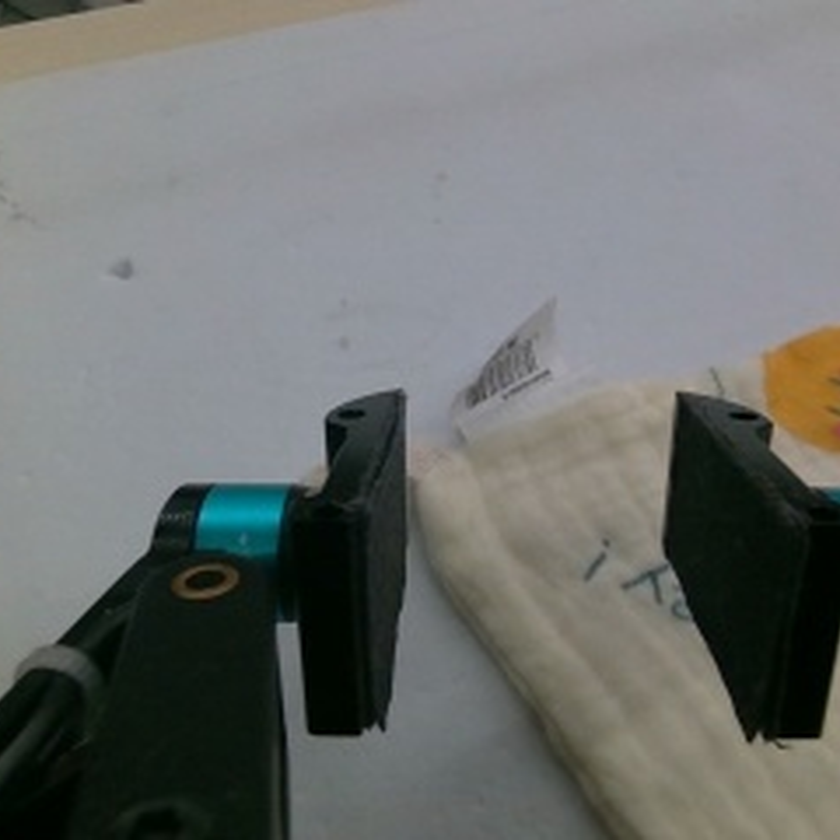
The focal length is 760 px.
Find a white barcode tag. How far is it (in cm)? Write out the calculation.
Pixel: (523, 365)
Endpoints: (494, 352), (536, 394)
Size in pixels = sqrt((536 - 494)**2 + (394 - 352)**2) = 59 px
Real size ~ 1.4 cm
Distance from the camera = focal length * real size / size in pixels = 760 * 1.4 / 59 = 18.0 cm
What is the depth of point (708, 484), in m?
0.09
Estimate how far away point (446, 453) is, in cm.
15.5
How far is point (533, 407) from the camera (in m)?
0.16
